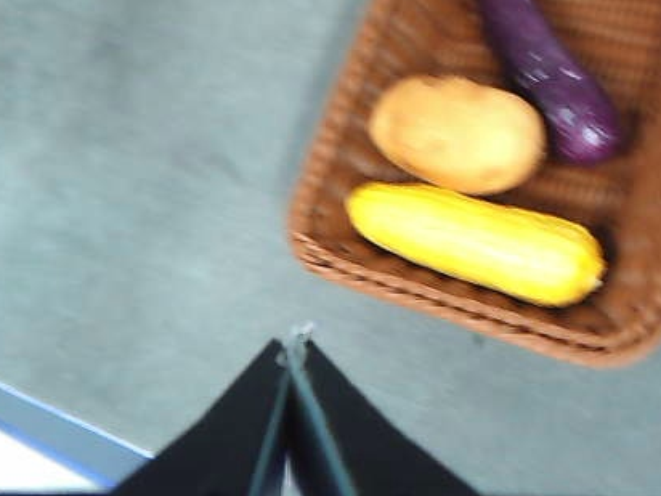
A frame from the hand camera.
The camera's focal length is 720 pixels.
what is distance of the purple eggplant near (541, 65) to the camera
38.2cm
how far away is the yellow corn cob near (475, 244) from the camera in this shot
36.8cm
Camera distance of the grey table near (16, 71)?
55.0cm
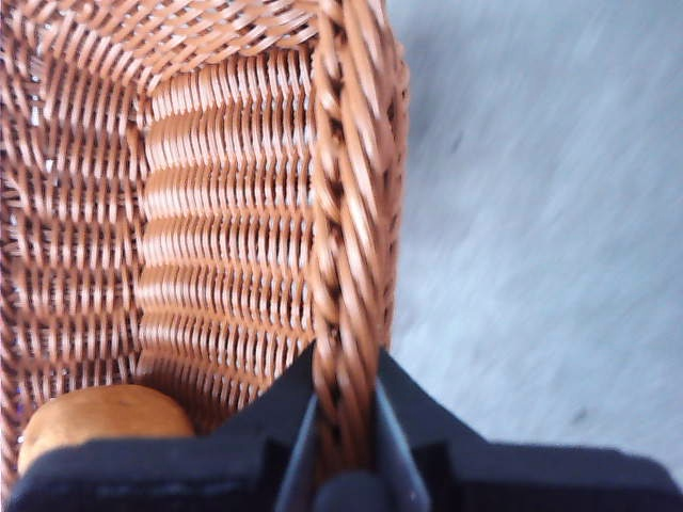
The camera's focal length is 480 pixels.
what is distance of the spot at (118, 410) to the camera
18.3cm
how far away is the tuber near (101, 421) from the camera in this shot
17.7cm
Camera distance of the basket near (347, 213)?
9.5cm
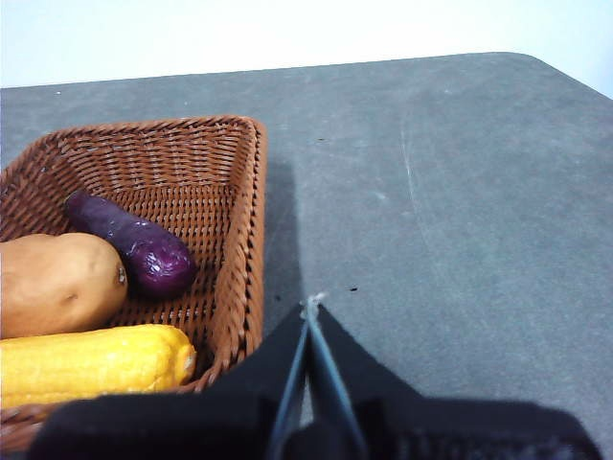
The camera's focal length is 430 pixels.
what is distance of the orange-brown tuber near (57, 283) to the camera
21.9cm
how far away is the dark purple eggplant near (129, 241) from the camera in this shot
26.1cm
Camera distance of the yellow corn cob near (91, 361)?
19.2cm
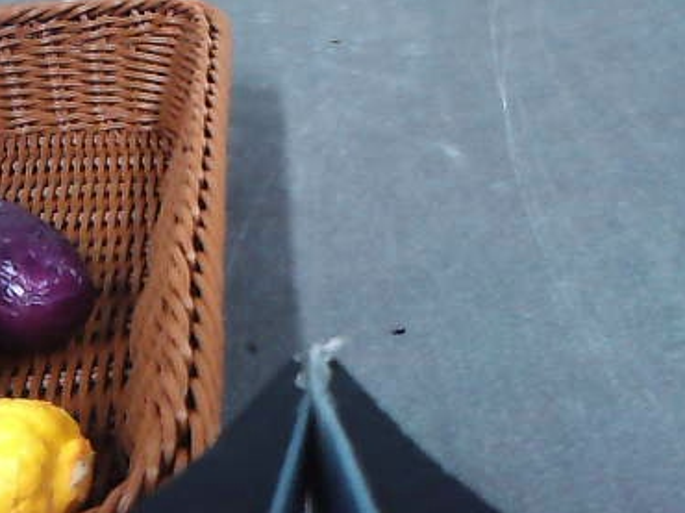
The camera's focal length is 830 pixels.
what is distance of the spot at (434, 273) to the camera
32.4cm
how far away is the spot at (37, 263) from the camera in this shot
25.5cm
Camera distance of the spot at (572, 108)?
41.4cm
